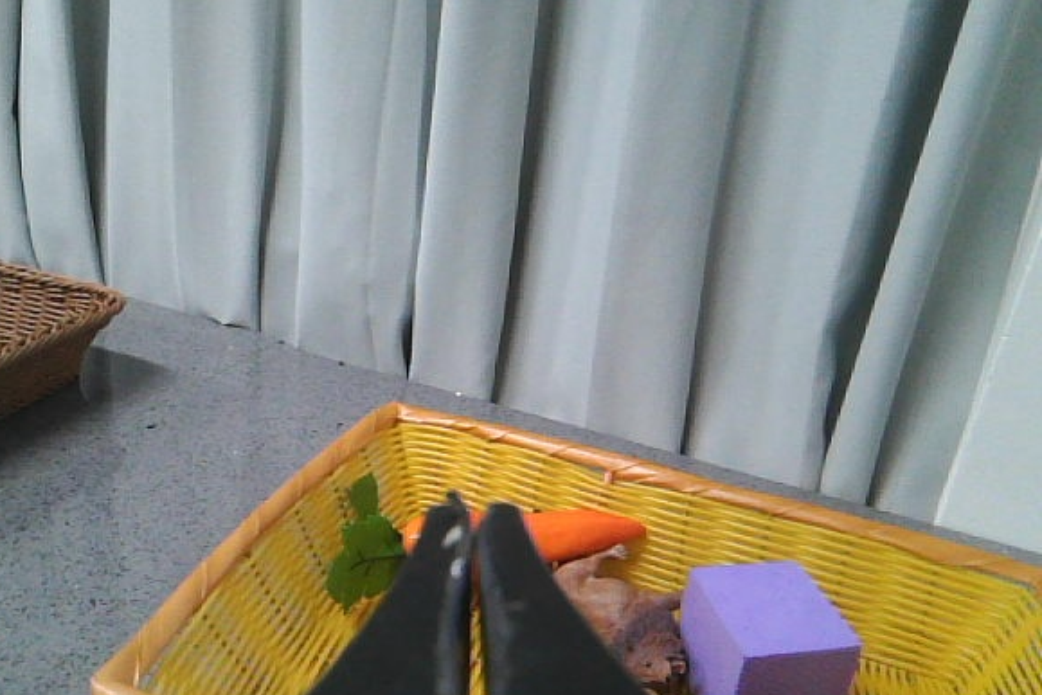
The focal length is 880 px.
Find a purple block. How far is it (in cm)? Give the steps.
Position in the image: (769, 640)
Edge pixels: (684, 648), (861, 648)
Size in the image = 861 - 684 = 177 px
Physical size ≈ 8.1 cm
Depth = focal length × physical size / size in the image = 880 × 8.1 / 177 = 40.3 cm
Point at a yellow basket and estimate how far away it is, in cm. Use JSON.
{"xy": [233, 596], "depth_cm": 40.3}
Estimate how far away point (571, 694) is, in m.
0.07
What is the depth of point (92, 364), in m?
0.72
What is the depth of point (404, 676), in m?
0.07
